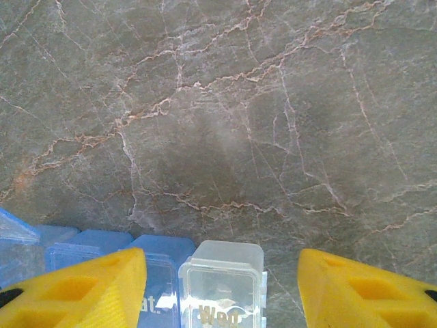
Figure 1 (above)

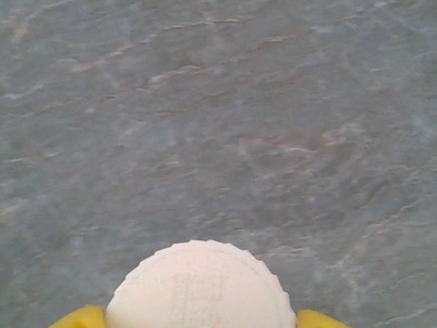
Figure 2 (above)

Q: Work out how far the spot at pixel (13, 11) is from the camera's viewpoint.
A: About 0.368 meters.
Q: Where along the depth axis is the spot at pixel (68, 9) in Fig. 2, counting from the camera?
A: Estimated at 0.356 meters.
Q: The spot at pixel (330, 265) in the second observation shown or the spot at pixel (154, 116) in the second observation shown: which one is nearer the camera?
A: The spot at pixel (330, 265) in the second observation shown is closest.
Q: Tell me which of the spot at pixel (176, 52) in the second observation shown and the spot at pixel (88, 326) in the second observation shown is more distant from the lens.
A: The spot at pixel (176, 52) in the second observation shown is further.
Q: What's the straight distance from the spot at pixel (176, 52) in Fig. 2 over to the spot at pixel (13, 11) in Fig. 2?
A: Best guess: 0.164 meters.
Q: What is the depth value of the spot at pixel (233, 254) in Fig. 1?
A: Its depth is about 0.097 meters.
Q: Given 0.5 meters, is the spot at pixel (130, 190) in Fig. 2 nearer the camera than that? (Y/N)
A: Y
